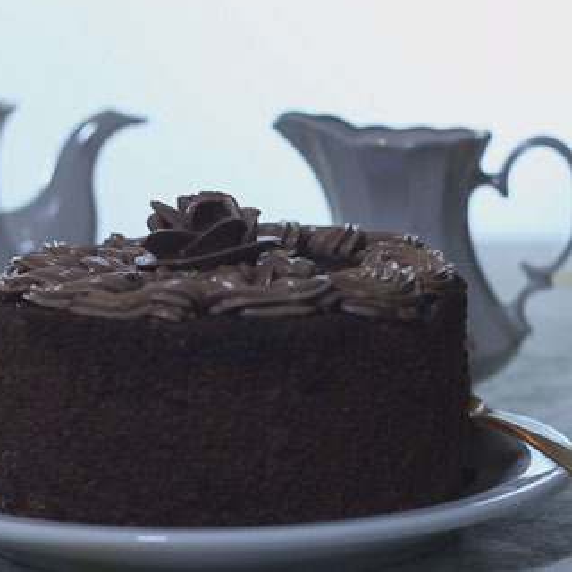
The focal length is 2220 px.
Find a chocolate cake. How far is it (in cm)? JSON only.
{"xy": [222, 376], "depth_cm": 67.8}
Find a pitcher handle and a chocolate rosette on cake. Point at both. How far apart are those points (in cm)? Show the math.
Pitcher handle: at (556, 263), depth ≈ 94.1 cm
Chocolate rosette on cake: at (202, 233), depth ≈ 74.0 cm
Gap in the image plane ≈ 15.4 cm
Depth gap = 94.1 - 74.0 = 20.1 cm
Total distance = sqrt(gap in the image plane^2 + depth gap^2) = sqrt(15.4^2 + 20.1^2) = 25.3 cm
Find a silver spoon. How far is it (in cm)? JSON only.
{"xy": [558, 449], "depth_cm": 74.3}
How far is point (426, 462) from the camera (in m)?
0.70
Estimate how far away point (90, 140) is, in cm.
99.8
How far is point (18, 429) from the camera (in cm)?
70.9
